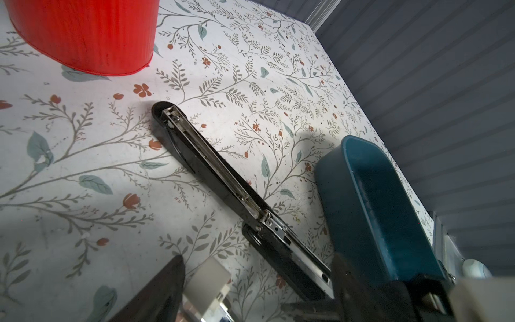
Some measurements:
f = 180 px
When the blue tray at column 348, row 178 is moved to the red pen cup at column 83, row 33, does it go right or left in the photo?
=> left
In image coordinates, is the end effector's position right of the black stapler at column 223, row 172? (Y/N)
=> Y
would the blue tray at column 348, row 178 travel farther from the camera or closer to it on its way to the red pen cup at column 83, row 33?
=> closer
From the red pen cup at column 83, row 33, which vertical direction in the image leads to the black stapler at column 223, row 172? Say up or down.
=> down
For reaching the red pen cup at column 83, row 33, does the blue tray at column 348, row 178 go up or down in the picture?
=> up
